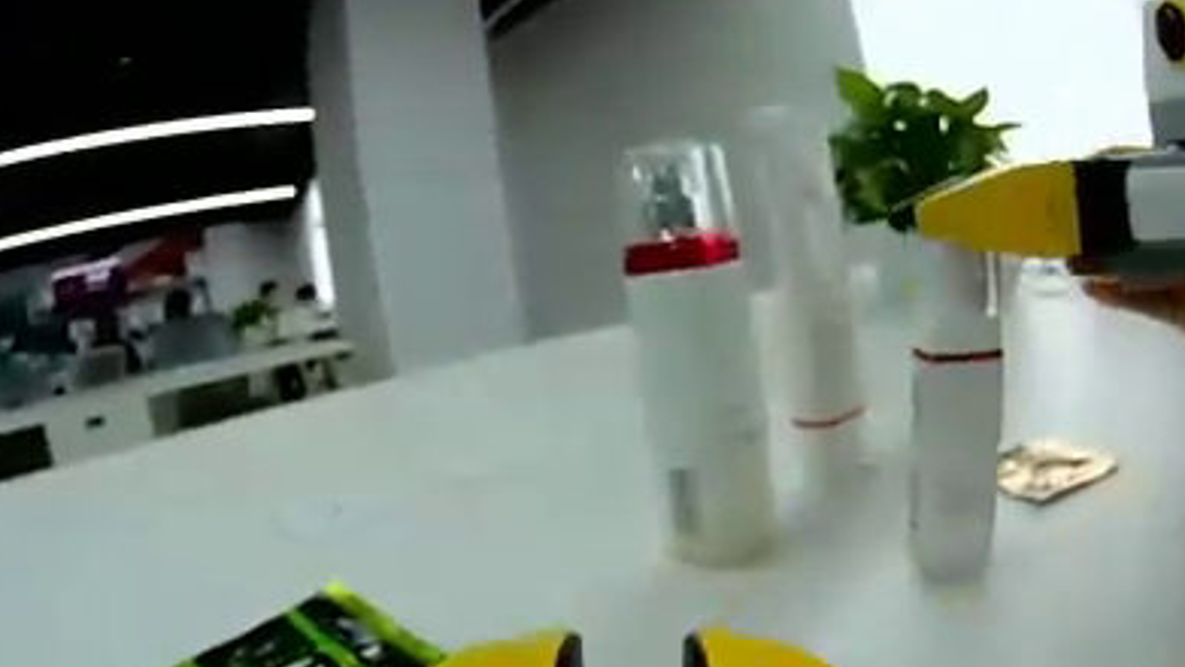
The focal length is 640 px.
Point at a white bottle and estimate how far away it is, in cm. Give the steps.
Location: (689, 298)
Opposite edges: (670, 143), (722, 561)
Span in pixels = sqrt((722 - 670)^2 + (561 - 143)^2) = 421 px
True span ≈ 16.4 cm
Depth = focal length * true span / span in pixels = 640 * 16.4 / 421 = 24.9 cm
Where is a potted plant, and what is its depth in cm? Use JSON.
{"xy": [910, 134], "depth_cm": 83.4}
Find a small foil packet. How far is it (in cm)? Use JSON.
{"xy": [1047, 468], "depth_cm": 25.2}
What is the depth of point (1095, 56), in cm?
157.6
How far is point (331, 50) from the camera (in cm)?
261.8
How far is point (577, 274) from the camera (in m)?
3.71
